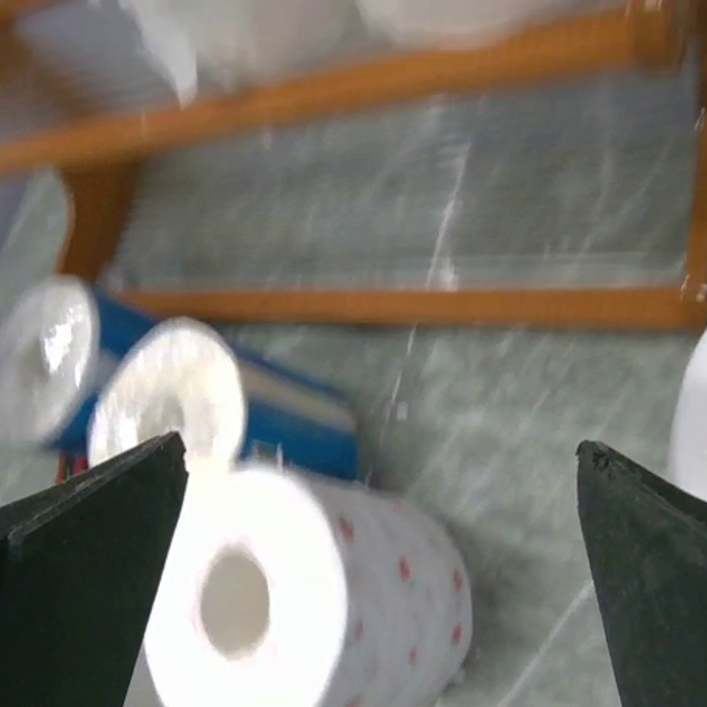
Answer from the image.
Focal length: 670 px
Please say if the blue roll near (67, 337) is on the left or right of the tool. left
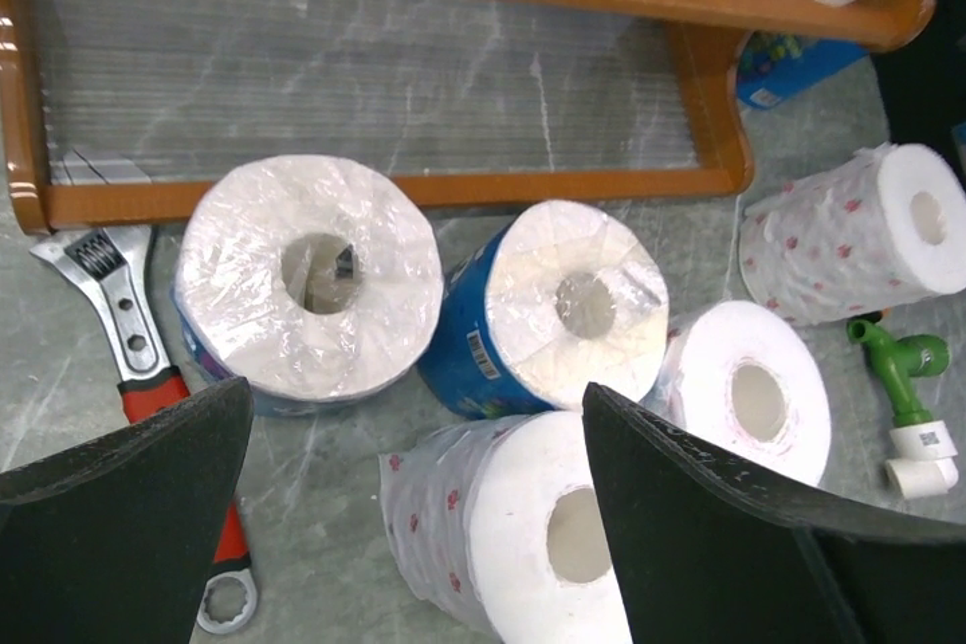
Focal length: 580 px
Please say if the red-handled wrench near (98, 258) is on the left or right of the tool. left
